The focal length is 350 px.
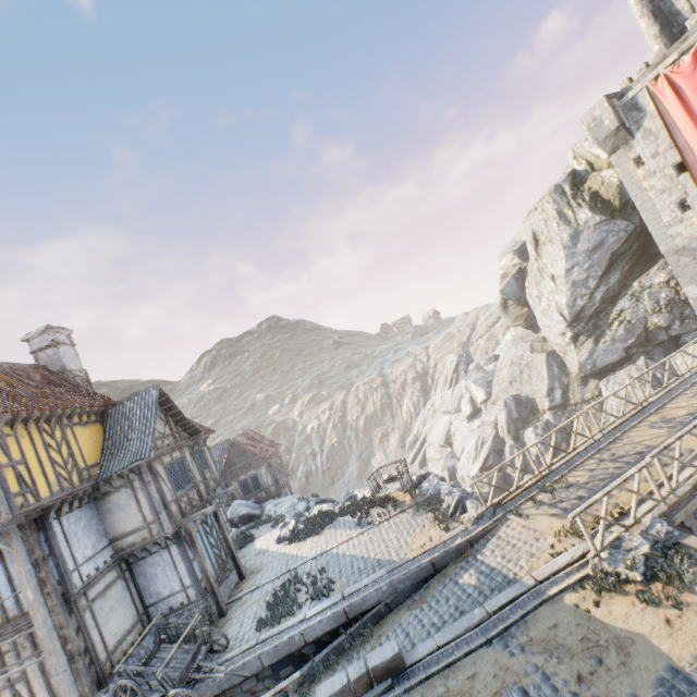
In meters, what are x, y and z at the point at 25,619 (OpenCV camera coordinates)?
(-9.90, 8.30, 10.69)

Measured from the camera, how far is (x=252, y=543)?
2075cm

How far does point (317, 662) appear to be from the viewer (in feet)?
35.4

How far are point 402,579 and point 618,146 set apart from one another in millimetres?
25202

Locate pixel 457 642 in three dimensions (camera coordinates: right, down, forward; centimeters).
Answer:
(249, 667, 792)

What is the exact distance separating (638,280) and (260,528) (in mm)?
29703

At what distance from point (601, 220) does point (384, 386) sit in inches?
1907

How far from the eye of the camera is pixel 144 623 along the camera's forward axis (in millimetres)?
13367

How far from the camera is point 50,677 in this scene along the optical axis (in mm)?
10773

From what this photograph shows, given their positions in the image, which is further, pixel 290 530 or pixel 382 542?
pixel 290 530

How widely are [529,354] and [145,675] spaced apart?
35.1 metres

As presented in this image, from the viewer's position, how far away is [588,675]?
6180 mm

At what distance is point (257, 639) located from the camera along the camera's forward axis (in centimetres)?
1120

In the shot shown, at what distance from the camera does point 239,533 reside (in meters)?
21.9

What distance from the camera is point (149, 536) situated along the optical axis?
534 inches

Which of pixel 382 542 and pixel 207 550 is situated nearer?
pixel 382 542

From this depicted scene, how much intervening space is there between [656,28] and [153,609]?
39.3 m

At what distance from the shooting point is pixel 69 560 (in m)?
11.5

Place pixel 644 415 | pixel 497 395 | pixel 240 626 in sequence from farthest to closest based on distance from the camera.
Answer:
pixel 497 395
pixel 644 415
pixel 240 626

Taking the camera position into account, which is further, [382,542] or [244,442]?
[244,442]

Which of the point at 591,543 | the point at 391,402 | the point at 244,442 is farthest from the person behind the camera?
the point at 391,402

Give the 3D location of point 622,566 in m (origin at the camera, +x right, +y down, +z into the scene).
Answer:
(6.12, 4.88, 7.79)

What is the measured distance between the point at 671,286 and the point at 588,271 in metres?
4.59
